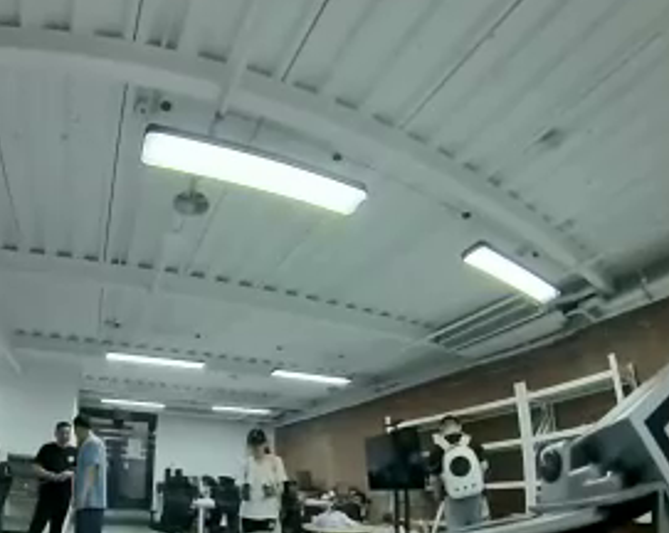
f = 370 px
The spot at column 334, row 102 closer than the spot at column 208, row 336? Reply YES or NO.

YES

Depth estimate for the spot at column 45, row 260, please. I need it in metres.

2.47 meters

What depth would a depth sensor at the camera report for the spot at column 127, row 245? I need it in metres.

2.69 meters

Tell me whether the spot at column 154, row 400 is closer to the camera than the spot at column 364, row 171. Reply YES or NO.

NO

